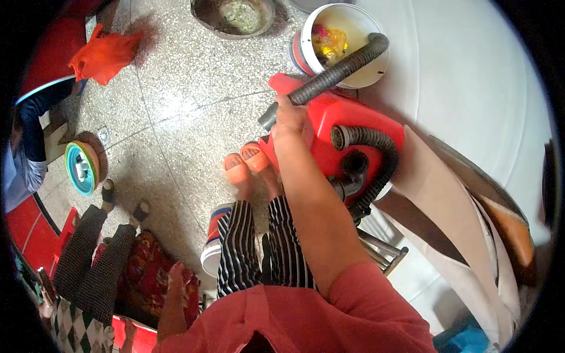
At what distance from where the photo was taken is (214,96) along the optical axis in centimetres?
67.1

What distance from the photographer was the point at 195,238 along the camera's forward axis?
113.4 centimetres

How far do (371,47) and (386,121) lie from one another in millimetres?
196

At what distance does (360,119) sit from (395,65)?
392 millimetres

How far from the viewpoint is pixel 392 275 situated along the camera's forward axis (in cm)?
66.1

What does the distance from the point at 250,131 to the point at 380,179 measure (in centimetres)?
59.9

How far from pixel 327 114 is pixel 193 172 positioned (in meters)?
0.75

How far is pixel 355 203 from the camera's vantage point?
451 mm

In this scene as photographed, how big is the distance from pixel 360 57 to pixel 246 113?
55.5 cm

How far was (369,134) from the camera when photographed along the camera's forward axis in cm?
34.8

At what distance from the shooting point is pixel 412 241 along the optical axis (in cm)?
40.7

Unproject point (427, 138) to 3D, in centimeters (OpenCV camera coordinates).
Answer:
(48.6, -15.3, 44.2)

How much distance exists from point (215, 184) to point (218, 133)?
28.4 centimetres

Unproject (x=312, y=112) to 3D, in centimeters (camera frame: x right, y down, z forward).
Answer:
(7.2, -17.0, 39.8)

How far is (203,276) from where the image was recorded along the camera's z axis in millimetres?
1335

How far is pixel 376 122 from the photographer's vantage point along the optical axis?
370 mm

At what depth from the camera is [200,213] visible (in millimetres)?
1003

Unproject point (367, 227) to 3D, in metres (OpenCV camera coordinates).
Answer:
(0.546, 0.273, 1.049)
